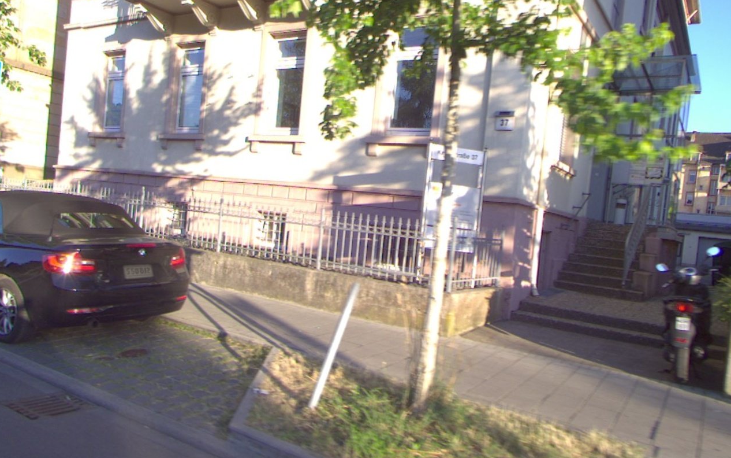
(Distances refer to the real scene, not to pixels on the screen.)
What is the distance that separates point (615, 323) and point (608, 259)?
3426 millimetres

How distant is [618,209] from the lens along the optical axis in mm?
14190

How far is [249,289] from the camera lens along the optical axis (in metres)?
8.91

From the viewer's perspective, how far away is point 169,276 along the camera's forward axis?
615 cm

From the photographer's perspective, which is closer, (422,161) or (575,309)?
(575,309)

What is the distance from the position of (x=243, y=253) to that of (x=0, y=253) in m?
4.30

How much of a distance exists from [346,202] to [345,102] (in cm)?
662

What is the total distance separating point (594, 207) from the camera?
14654 mm

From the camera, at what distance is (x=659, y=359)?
6996mm

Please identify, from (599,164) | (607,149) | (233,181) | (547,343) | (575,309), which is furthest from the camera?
(233,181)

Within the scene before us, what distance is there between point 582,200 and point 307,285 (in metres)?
7.31

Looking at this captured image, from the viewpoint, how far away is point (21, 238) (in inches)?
221

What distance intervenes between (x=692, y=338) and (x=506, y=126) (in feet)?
13.8

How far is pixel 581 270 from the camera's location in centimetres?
1130

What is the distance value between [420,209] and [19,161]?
18.1m

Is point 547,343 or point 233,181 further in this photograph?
point 233,181

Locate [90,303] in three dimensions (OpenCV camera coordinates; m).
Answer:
(-2.58, 0.68, 5.33)

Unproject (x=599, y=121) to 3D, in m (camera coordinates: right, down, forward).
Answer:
(1.16, -0.51, 2.83)

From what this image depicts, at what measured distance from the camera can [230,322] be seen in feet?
23.1

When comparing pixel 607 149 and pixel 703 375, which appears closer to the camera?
pixel 607 149

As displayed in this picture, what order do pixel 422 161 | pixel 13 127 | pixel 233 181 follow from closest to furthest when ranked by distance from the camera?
pixel 422 161
pixel 233 181
pixel 13 127

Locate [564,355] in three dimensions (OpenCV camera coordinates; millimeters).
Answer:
(2429, 1473, 6899)

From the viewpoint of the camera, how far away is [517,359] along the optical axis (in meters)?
6.38
